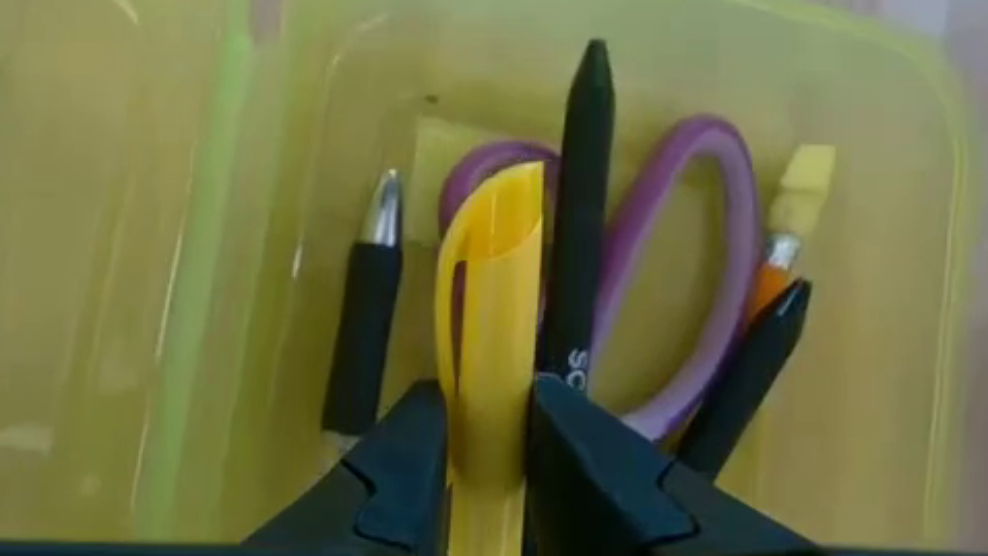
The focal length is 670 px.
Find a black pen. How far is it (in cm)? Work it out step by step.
Pixel: (734, 395)
Edge pixels: (727, 361), (769, 387)
Apparent size = sqrt((769 - 727)**2 + (387 - 361)**2) = 49 px
Real size ~ 1.0 cm
Distance from the camera = focal length * real size / apparent size = 670 * 1.0 / 49 = 13.7 cm
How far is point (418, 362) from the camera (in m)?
0.14
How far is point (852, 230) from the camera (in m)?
0.18
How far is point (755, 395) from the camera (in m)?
0.15
